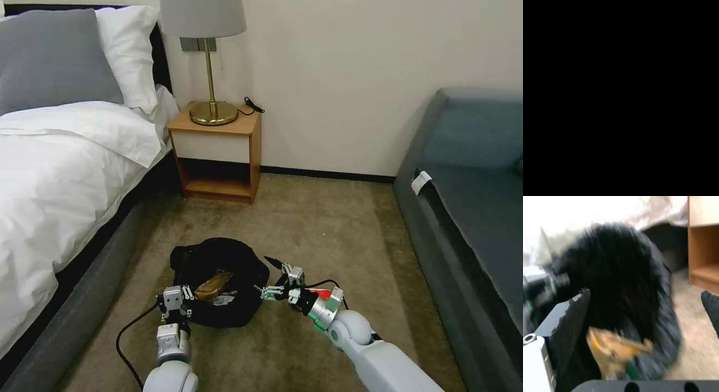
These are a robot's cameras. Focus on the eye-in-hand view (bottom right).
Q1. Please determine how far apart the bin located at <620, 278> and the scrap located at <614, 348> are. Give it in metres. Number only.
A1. 0.123

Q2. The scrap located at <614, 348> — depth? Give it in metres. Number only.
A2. 0.299

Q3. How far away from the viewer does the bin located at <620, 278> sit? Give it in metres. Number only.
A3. 0.319

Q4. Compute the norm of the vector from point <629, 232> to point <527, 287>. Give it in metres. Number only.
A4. 0.186

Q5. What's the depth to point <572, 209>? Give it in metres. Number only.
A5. 0.544

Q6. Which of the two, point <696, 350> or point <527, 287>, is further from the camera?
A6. point <696, 350>

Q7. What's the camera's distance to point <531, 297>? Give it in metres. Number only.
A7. 0.247

